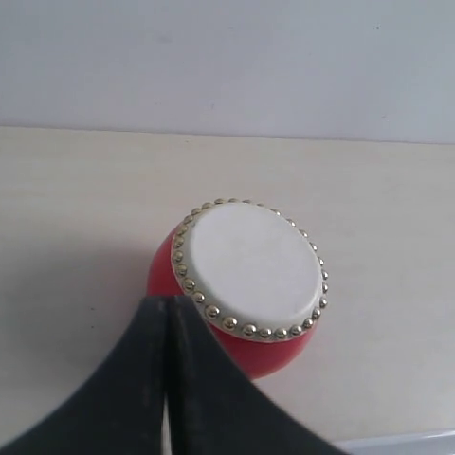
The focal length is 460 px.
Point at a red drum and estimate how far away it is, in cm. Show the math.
Pixel: (251, 272)
Edges: (179, 224), (312, 332)
Size in the image = sqrt((312 - 179)**2 + (332 - 224)**2) = 171 px
Physical size ~ 12.6 cm
Distance from the camera = focal length * physical size / size in the image = 460 * 12.6 / 171 = 33.9 cm
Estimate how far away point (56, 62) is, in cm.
48.5
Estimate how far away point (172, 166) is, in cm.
55.9
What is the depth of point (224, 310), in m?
0.323
